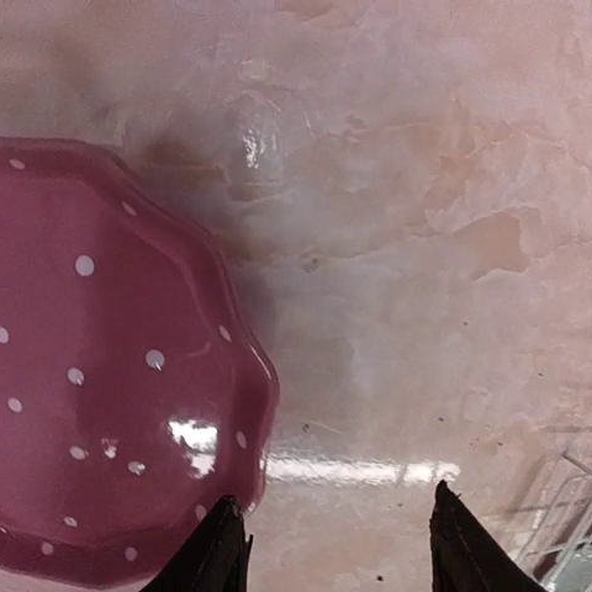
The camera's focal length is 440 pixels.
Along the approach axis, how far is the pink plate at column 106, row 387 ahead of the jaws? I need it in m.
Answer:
0.055
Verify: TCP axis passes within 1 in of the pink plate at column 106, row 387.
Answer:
no
